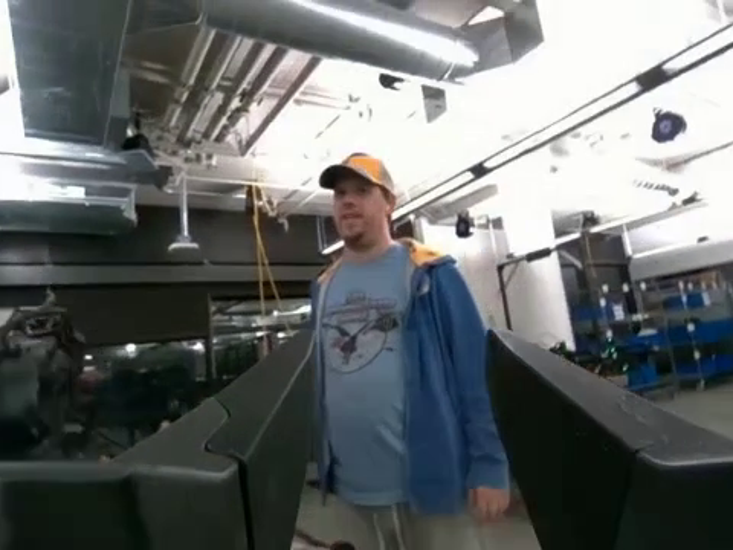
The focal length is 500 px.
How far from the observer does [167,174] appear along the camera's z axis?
12.766 feet

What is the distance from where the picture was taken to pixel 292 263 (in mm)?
5163

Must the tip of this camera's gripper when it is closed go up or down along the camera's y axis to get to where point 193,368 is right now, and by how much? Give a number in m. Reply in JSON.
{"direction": "down", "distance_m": 0.818}

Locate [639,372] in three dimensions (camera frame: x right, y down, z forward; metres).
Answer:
(2.725, 0.968, 4.967)

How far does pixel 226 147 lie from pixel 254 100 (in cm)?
67.0

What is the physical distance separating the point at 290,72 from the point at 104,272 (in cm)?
254.1

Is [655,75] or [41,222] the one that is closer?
[655,75]

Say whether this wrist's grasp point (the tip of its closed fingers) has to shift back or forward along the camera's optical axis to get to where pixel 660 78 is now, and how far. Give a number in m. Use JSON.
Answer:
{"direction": "forward", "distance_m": 2.486}

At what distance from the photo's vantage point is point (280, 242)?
16.995 feet

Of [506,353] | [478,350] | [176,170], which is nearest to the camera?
[506,353]

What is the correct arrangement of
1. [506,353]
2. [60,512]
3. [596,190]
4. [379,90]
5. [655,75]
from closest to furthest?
[60,512] < [506,353] < [655,75] < [379,90] < [596,190]

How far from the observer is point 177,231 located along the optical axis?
4.746 m

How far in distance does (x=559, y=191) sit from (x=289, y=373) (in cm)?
512.4

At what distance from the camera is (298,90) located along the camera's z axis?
129.20 inches

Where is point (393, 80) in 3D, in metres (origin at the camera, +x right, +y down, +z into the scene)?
(0.177, -1.296, 3.289)

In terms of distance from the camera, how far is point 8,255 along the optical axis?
4.075 meters

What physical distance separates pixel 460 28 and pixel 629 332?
3.546 m

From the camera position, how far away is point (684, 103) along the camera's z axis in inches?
153.07

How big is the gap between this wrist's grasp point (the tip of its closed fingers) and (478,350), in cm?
94.1

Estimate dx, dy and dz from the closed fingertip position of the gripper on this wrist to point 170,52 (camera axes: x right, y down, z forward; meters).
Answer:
(-1.135, -1.292, 2.703)

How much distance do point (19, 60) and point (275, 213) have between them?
2996 mm

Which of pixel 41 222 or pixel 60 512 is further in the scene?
pixel 41 222

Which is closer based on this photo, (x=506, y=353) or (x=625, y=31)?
(x=506, y=353)

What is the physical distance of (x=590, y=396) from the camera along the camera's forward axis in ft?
0.243

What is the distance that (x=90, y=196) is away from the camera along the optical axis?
3.888m

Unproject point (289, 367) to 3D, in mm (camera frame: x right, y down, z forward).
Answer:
(-13, 16, 87)

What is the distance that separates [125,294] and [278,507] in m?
4.814
